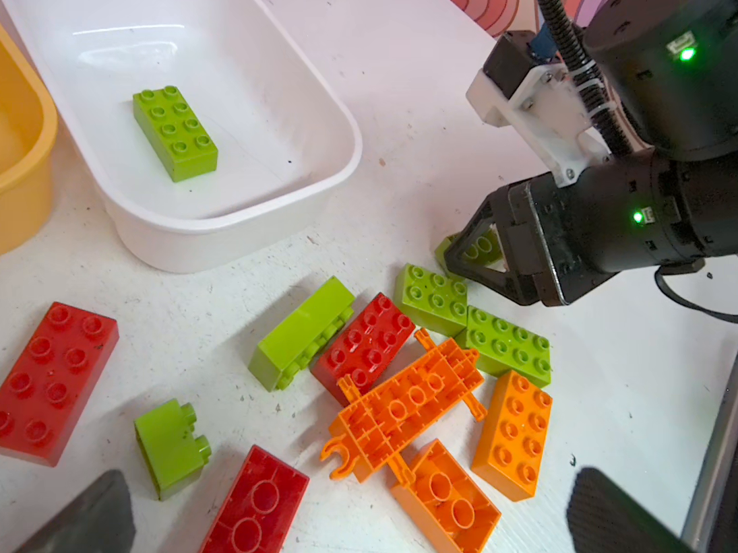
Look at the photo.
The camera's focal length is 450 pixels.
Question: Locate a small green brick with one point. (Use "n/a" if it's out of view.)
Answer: x=170, y=450

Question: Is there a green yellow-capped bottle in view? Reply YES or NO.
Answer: NO

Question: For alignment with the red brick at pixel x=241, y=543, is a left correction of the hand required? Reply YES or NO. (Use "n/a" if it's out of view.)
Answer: YES

